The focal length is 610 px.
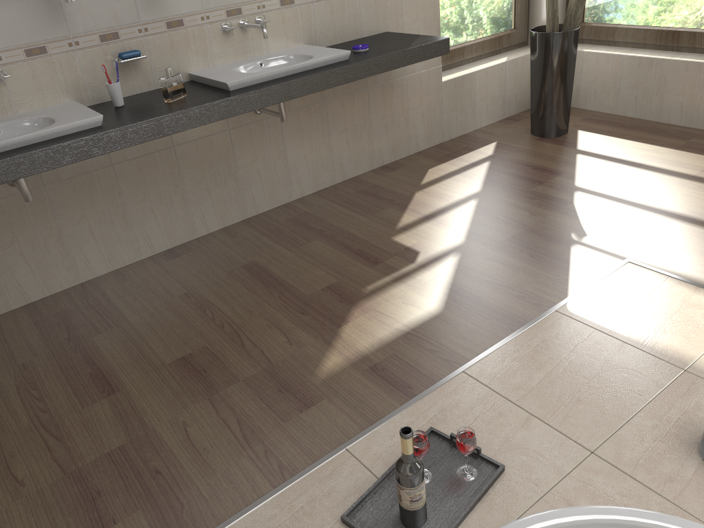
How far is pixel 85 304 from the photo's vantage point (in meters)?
2.72

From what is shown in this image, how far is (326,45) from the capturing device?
3.29 m

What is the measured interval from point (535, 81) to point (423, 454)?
2.91 m

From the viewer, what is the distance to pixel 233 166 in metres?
3.19

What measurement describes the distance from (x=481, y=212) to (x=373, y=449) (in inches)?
64.4

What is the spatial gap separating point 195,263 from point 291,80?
983 mm

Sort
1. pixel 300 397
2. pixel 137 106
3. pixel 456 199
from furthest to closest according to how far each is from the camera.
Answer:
pixel 456 199
pixel 137 106
pixel 300 397

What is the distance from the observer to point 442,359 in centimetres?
213

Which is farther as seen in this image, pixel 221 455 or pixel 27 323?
pixel 27 323

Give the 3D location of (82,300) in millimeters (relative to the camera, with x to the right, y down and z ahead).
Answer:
(-1223, 164, 2764)

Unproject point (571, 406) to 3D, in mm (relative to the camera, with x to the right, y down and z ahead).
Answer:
(673, 437, 1868)

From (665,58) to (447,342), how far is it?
275cm

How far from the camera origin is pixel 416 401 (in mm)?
1958

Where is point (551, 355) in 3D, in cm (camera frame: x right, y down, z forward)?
(68, 31, 209)

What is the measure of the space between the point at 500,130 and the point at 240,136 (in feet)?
6.25

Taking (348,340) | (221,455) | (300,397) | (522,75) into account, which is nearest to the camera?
(221,455)

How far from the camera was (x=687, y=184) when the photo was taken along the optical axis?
312 cm

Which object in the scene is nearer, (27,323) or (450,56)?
(27,323)

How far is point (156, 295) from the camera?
2.72 metres

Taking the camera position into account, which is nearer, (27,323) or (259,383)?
(259,383)

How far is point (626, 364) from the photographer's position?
6.59 feet

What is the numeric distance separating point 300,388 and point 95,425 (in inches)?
27.0

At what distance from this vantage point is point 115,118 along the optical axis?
241cm
